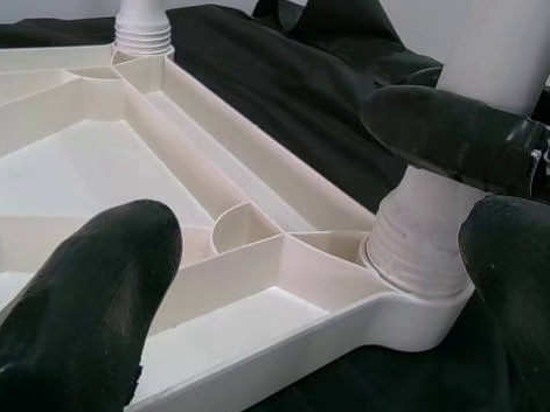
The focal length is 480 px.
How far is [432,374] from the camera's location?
0.668 ft

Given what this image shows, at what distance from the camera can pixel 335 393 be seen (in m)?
0.19

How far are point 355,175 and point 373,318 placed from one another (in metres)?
0.15

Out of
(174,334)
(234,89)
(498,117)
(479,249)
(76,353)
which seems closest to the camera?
(76,353)

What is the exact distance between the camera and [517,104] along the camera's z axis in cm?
15.2

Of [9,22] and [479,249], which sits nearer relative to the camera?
[479,249]

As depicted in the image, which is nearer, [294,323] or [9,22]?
[294,323]

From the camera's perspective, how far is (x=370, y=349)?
211 mm

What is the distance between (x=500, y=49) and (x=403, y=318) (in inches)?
4.43

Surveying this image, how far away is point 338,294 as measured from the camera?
0.691 ft

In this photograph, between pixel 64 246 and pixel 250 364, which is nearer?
pixel 64 246

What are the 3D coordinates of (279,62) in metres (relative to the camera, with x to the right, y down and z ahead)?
(0.005, -0.147, 0.480)

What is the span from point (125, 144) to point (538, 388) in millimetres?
281

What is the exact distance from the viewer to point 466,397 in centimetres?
19.7

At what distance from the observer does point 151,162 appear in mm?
294

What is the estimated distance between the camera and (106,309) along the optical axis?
0.223 ft

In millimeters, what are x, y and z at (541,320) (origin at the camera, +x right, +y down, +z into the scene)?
(43, 18, 75)

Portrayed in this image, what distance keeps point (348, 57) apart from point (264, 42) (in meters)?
0.09

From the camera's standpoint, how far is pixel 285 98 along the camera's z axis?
42.7 centimetres

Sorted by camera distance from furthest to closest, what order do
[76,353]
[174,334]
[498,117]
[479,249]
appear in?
[174,334] > [498,117] > [479,249] > [76,353]

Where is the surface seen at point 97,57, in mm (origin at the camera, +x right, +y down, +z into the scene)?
(-133, -111, 353)

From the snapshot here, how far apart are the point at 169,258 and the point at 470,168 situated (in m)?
0.10

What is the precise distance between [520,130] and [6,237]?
197 millimetres
